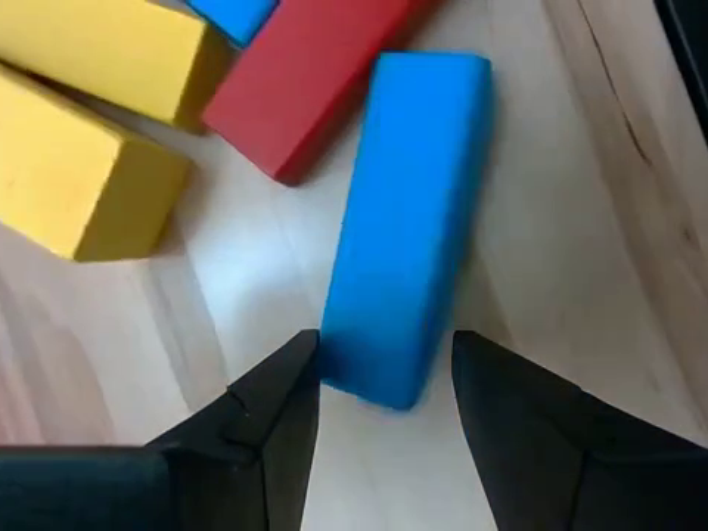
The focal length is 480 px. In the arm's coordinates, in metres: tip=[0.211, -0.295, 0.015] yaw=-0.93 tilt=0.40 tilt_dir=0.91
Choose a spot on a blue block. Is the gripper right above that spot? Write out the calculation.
Blue block: pixel (406, 221)
Going straight down, the gripper lands at: (381, 353)
Offset right in the image ≈ 0.005 m
Offset up in the image ≈ 0.029 m
Image right, in the arm's axes = (cos(yaw), sin(yaw)) = (cos(-0.93), sin(-0.93)) = (0.598, -0.802)
Image up, in the arm's axes = (-sin(yaw), cos(yaw)) = (0.802, 0.598)
Move = offset right · image right + offset up · image up = 0.005 · (0.598, -0.802) + 0.029 · (0.802, 0.598) = (0.026, 0.013) m
New position = tip + move = (0.211, -0.295) + (0.026, 0.013) = (0.237, -0.282) m
Length of the move = √(0.026² + 0.013²) = 0.029 m
Lined up (within 0.02 m)? 0.029 ≥ 0.02, so no
